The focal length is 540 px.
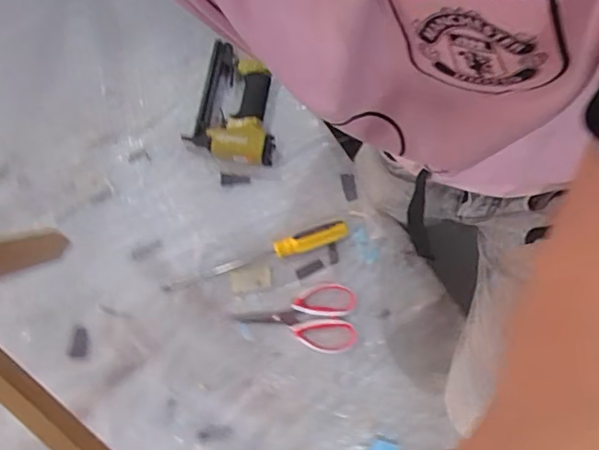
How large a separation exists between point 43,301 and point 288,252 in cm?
36.9

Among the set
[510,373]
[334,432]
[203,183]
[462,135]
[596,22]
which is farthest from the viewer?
[203,183]

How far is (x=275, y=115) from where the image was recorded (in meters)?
0.879

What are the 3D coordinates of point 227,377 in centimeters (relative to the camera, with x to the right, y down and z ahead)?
(-10.5, 22.1, 78.8)

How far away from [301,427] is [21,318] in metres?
0.434

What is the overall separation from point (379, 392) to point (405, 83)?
0.590m

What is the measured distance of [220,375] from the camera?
78.6cm

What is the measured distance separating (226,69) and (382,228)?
0.359m

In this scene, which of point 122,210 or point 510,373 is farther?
point 122,210

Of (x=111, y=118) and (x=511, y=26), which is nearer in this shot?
(x=511, y=26)

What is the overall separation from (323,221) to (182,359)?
11.58 inches

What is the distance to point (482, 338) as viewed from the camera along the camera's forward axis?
2.033 feet

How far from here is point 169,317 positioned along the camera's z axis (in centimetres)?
79.3

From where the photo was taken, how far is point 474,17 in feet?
0.674

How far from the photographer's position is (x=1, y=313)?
2.575 ft

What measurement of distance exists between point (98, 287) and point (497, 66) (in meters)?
0.713

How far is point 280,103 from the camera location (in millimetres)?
888

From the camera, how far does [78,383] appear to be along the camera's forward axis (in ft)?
2.528

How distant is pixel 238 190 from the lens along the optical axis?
2.775 ft

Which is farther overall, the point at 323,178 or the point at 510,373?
the point at 323,178

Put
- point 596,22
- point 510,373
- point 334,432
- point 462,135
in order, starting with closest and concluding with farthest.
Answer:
point 596,22 < point 510,373 < point 462,135 < point 334,432

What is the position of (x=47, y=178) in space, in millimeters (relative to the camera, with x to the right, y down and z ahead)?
(-392, -72, 847)

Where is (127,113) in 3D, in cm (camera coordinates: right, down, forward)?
(-27.6, -17.8, 87.4)
